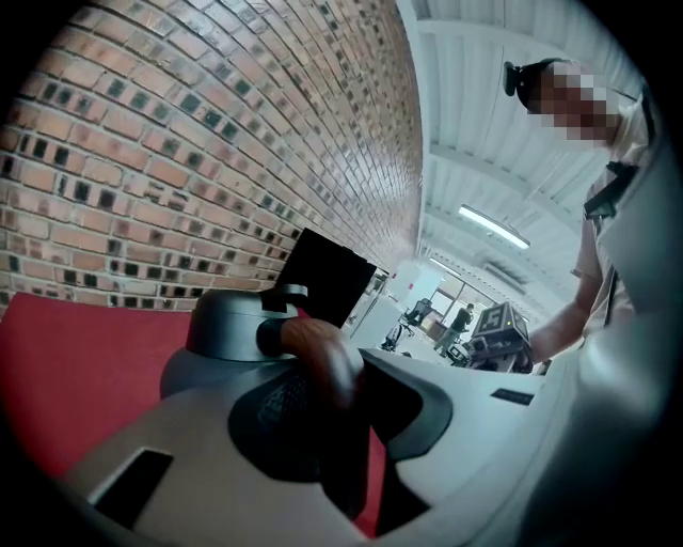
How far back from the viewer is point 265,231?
61.7 cm

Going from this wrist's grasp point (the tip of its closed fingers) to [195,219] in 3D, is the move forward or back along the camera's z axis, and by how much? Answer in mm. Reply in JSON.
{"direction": "forward", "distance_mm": 277}

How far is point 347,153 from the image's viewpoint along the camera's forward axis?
718mm

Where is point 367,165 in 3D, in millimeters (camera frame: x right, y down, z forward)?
(193, -639, 889)

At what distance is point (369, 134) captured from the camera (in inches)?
29.32

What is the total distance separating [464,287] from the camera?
16.082 feet

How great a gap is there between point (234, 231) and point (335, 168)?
1.809 feet

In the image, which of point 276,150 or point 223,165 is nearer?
point 223,165

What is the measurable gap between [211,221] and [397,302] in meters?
1.634

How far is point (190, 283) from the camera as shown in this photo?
45.6 cm

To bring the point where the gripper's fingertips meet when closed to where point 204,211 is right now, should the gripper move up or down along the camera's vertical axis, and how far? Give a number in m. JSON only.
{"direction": "up", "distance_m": 0.228}

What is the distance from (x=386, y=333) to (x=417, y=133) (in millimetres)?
1994

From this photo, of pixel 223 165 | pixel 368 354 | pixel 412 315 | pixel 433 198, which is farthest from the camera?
pixel 412 315

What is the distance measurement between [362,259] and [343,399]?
548 mm

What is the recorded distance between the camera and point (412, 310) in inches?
188.23

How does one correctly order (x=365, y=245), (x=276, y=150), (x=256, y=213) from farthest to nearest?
(x=365, y=245) > (x=256, y=213) > (x=276, y=150)

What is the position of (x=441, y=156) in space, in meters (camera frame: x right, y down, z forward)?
(1.370, -1.461, 1.633)

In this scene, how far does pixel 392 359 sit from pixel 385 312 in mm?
1603

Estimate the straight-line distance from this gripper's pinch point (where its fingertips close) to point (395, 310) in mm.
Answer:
1580

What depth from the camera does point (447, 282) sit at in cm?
517.3

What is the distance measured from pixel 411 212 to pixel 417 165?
84.3 cm

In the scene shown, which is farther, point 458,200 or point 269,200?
point 458,200

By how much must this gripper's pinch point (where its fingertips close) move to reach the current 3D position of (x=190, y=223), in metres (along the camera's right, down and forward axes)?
(-0.449, -0.187, 0.268)

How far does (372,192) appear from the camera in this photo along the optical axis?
1113 mm

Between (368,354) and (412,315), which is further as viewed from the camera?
(412,315)

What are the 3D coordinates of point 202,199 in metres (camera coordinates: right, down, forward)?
(-0.398, -0.204, 0.374)

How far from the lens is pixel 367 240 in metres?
1.502
